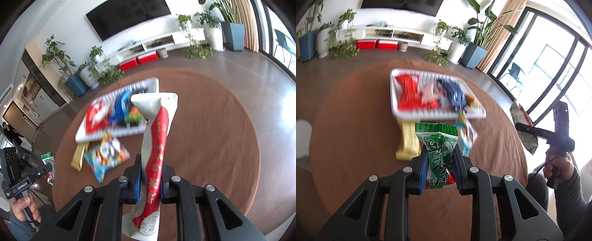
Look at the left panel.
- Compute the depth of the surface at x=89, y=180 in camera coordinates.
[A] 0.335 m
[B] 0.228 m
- [B] 0.228 m
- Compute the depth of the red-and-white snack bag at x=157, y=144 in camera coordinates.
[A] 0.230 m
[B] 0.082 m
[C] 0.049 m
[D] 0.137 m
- [B] 0.082 m
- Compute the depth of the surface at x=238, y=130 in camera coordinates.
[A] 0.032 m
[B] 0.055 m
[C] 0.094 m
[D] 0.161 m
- [D] 0.161 m
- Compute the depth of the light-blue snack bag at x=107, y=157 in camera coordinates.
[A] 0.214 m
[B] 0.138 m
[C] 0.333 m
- [A] 0.214 m
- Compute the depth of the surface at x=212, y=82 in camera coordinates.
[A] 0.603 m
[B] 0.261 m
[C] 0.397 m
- [B] 0.261 m
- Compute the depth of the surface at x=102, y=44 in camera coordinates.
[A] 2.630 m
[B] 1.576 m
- [B] 1.576 m
